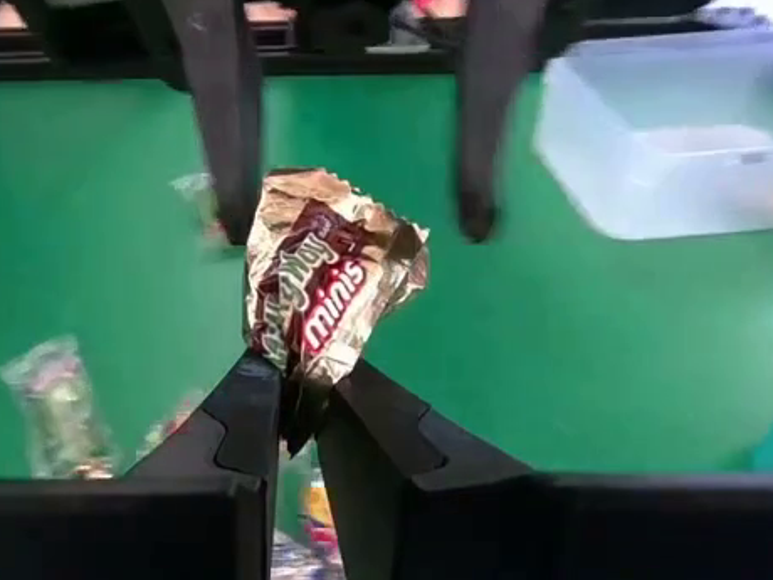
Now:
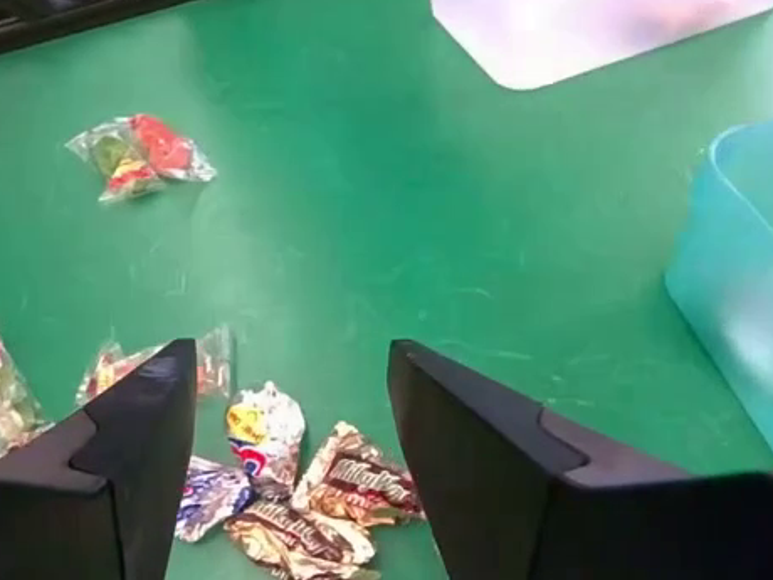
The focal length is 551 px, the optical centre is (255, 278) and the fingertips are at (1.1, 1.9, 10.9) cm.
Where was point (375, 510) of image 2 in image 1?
out of view
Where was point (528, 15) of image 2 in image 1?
[646, 183]
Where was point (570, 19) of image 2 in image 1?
[683, 194]
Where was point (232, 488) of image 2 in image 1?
[303, 568]
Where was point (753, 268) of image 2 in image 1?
out of view
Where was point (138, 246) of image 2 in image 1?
[228, 298]
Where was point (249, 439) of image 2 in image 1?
[324, 521]
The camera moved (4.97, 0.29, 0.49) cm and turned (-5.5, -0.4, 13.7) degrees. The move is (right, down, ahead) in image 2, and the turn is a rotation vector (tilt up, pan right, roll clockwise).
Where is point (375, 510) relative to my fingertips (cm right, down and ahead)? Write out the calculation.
Match in image 1: out of view, so can't triangulate
Depth ≈ 19.1 cm
Right of the camera = (x − centre x) × depth ÷ focal length = (375 − 255) × 19.1 ÷ 551 = 4.2 cm
Down from the camera = (y − centre y) × depth ÷ focal length = (510 − 278) × 19.1 ÷ 551 = 8.0 cm
From the fingertips = (right, down, depth) − fingertips = (4.2, 8.0, 19.1) − (1.1, 1.9, 10.9) = (3.1, 6.1, 8.2) cm
Between the fingers? no
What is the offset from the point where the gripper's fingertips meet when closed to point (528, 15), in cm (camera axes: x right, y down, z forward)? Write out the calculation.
Match in image 1: (646, 183)
Lens distortion: small
Corrected for the turn = (646, 183) rotated by (5.5, 0.4, -13.7) degrees = (622, 33)
Parallax in x = 622 − 528 = 94 px
Pixels from centre = 622 − 255 = 367 px
Depth = (focal length × move right − pixels from centre × move ahead) ÷ parallax = (551 × 4.97 − 367 × 0.49) ÷ 94 = (2738.47 − 179.83) ÷ 94 = 2558.64 ÷ 94 = 27.2 cm
Right of the camera ≈ 13.7 cm
Down from the camera ≈ -13.1 cm
From the fingertips = (right, down, depth) − fingertips = (13.7, -13.1, 27.2) − (1.1, 1.9, 10.9) = (12.6, -15.0, 16.3) cm
Between the fingers? no
